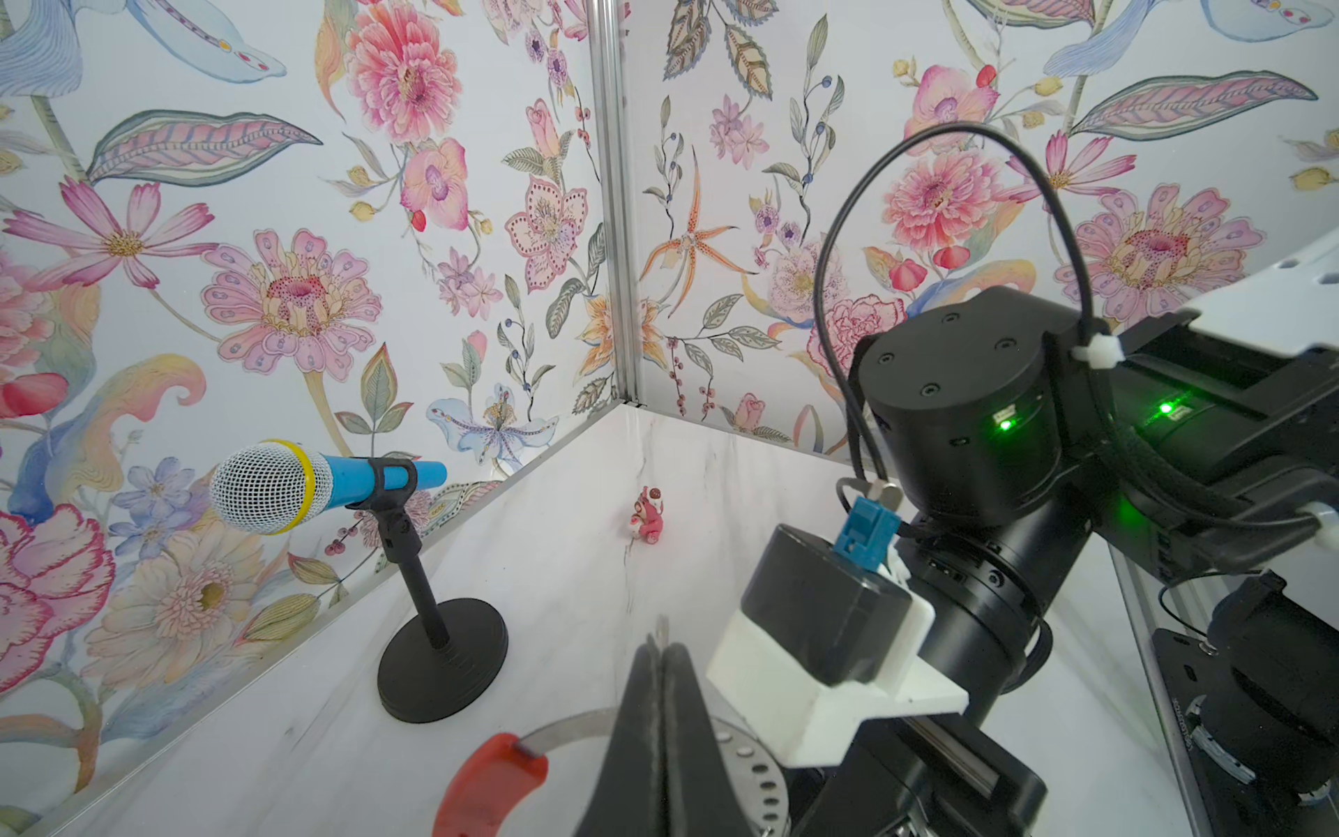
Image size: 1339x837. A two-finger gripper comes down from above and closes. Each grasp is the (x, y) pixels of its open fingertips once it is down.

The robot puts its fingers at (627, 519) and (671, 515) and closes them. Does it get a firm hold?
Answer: Yes

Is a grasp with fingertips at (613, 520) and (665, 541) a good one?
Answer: No

